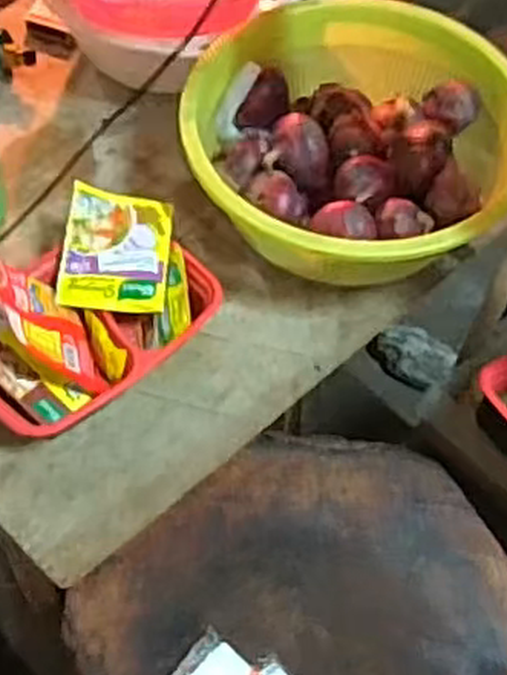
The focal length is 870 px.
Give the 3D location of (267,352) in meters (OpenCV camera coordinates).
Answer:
(0.011, 0.015, 0.749)

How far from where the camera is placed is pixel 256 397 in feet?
2.379

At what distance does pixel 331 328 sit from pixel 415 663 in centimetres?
29.2

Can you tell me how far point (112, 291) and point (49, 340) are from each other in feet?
0.244

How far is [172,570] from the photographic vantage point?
0.674 meters

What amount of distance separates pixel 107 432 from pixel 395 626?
28.0 cm

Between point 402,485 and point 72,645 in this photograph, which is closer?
point 72,645

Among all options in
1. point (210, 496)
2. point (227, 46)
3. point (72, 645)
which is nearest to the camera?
point (72, 645)

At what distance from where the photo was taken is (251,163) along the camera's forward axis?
0.766 meters

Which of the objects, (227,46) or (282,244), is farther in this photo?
(227,46)

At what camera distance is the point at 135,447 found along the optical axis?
2.271 feet

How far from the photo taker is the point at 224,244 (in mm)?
831

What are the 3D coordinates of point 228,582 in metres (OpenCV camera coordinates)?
(-0.019, 0.197, 0.677)

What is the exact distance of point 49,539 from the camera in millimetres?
636

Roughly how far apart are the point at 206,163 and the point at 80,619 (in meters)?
0.383

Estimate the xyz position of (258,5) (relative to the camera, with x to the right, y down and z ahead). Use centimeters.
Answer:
(0.3, -31.2, 89.5)

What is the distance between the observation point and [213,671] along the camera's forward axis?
631mm

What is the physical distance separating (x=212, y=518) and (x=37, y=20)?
0.578 m

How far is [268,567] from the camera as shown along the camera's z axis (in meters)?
0.688

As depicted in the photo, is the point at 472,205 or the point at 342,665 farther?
the point at 472,205

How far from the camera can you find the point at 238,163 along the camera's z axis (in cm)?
77.0

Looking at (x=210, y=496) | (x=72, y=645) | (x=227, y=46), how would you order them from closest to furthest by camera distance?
1. (x=72, y=645)
2. (x=210, y=496)
3. (x=227, y=46)

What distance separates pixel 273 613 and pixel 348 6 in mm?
542
